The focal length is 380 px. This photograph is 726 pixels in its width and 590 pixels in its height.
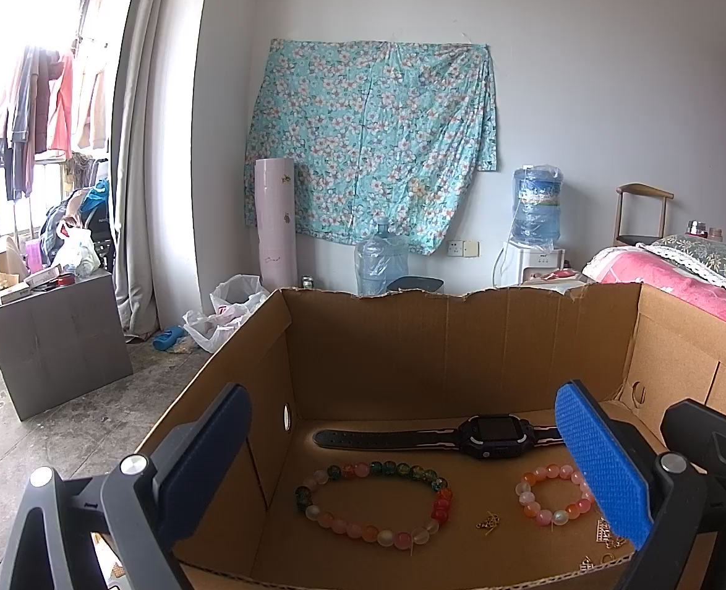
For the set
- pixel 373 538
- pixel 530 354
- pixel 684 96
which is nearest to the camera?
pixel 373 538

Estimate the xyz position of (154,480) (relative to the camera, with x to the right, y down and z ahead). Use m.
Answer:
(-0.050, 0.043, 0.071)

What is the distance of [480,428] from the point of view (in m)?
0.30

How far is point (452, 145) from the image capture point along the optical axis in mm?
2226

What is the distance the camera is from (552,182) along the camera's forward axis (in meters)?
1.91

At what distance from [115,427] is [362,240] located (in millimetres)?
1762

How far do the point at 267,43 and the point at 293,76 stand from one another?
1.151 feet

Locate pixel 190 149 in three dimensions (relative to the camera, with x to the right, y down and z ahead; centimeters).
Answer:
(-90.6, -73.2, 171.7)

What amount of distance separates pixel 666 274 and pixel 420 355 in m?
0.68

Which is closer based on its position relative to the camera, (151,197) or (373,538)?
(373,538)

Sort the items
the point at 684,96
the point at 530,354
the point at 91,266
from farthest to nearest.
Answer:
the point at 684,96 > the point at 91,266 > the point at 530,354

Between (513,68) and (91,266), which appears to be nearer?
(91,266)

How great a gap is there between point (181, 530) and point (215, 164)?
2.25 m

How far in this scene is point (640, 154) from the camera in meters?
1.94

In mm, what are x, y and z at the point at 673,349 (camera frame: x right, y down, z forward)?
(268, 50, 246)

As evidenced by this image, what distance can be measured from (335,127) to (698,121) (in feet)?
8.77

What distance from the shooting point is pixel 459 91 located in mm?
2109

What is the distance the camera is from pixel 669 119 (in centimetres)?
179.5

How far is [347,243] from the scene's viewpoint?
2.52 metres

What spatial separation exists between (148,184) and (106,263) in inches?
20.55

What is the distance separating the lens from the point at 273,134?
233.8 centimetres

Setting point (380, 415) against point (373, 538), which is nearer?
point (373, 538)

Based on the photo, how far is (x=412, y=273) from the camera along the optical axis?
2.50 meters
